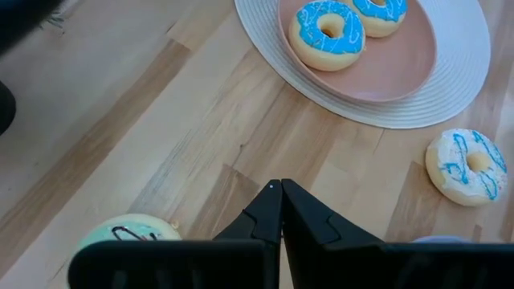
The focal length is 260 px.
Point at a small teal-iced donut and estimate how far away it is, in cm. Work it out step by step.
Location: (327, 37)
Edge pixels: (288, 36), (364, 36)
Apparent span = 364 − 288 = 76 px
True span ≈ 8.1 cm
Depth = focal length × true span ÷ apparent span = 260 × 8.1 ÷ 76 = 27.7 cm
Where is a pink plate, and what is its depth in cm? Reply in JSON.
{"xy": [389, 71], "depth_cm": 30.4}
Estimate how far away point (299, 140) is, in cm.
26.7
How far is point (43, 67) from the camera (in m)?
0.241
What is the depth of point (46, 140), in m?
0.223
